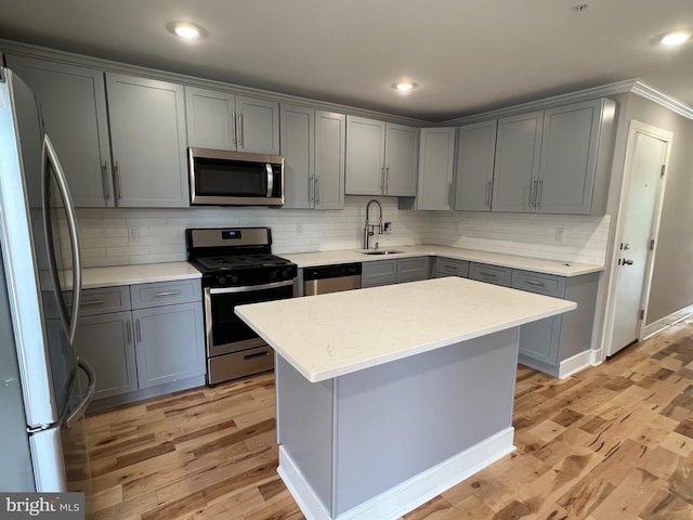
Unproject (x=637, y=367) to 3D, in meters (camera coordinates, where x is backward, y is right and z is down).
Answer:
(-3.24, 2.63, 0.97)

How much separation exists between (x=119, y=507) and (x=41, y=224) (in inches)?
55.7

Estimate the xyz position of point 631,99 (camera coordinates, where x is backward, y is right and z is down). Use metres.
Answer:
(-2.91, 2.31, -1.30)

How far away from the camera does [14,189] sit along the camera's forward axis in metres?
1.03

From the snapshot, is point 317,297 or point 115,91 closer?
point 317,297

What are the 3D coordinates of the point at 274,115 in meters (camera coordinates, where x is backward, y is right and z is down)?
(-3.14, -0.63, -1.27)

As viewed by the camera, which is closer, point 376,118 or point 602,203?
point 602,203

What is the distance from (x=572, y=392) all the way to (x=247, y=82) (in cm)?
363

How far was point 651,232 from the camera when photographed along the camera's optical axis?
356 centimetres

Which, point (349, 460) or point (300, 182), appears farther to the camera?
point (300, 182)

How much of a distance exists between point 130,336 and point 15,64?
72.2 inches

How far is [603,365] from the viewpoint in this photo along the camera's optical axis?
3.29 meters

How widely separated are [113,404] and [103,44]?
243 cm

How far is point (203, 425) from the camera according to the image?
7.74ft

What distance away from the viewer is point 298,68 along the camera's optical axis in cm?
269

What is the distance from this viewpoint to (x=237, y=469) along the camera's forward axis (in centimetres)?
197

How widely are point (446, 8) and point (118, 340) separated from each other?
284 centimetres

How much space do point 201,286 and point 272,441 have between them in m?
1.21

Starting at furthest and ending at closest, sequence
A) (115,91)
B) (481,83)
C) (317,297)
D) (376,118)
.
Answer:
(376,118) → (481,83) → (115,91) → (317,297)

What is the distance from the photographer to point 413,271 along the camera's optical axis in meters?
3.90

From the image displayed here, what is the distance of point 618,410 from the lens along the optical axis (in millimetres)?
2584

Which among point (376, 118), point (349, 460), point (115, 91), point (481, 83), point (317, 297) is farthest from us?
point (376, 118)

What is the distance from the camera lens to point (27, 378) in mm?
1114
